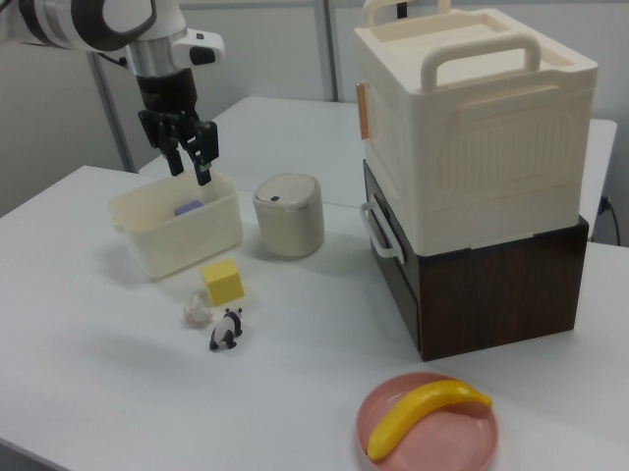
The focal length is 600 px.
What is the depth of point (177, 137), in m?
0.853
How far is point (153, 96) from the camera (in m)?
0.803
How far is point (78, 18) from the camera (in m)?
0.652
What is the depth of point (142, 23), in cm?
70.1
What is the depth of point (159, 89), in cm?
79.6
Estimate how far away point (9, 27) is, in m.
0.700
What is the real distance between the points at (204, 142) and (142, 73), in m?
0.121
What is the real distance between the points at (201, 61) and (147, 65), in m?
0.069
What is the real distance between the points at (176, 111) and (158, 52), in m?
0.085
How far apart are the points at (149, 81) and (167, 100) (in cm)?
3.3
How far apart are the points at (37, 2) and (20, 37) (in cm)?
6.7
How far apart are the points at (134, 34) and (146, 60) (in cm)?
6.4
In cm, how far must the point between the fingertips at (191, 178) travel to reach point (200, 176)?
4.2
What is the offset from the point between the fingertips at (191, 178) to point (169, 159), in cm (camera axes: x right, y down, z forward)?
-3.2, -2.8, -0.6
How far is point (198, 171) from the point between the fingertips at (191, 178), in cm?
4.5
